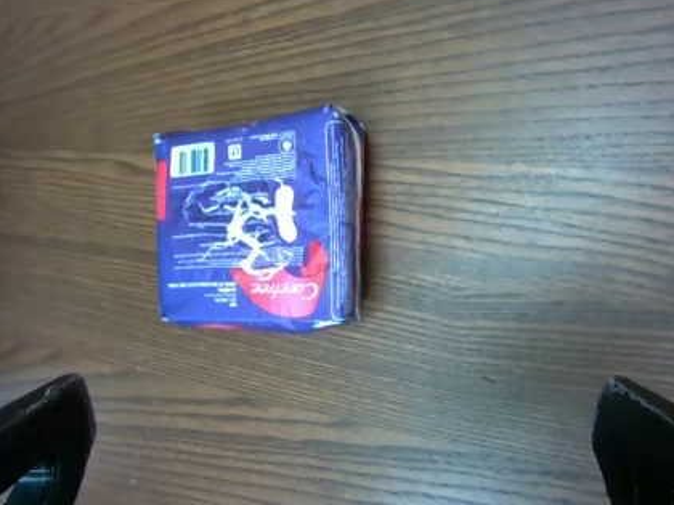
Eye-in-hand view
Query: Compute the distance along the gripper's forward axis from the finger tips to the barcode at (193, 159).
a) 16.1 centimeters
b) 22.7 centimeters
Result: b)
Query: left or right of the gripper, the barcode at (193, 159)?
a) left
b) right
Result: a)
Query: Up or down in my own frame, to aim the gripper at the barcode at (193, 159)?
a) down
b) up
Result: a)
